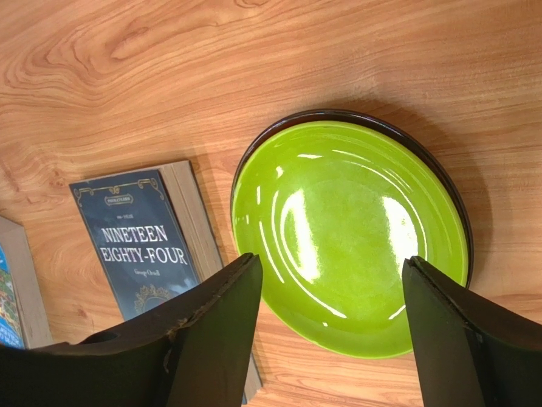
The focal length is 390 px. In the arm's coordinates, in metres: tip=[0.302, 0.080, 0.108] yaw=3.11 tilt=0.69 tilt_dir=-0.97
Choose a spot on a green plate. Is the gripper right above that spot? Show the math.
Green plate: pixel (344, 205)
Spot straight below the gripper: (391, 206)
Offset right in the picture ≈ -0.028 m
Offset up in the picture ≈ -0.003 m
Picture right, in the arm's axes = (cos(yaw), sin(yaw)) = (cos(3.11), sin(3.11)) = (-1.000, 0.032)
Picture up, in the arm's axes = (-sin(yaw), cos(yaw)) = (-0.032, -1.000)
Move = offset right × picture right + offset up × picture up = -0.028 × (-1.000, 0.032) + (-0.003) × (-0.032, -1.000) = (0.028, 0.002) m
Goal = tip + move = (0.302, 0.080) + (0.028, 0.002) = (0.330, 0.082) m
Distance to move = √(0.028² + 0.002²) = 0.028 m
Lined up (within 0.02 m)? 0.028 ≥ 0.02, so no
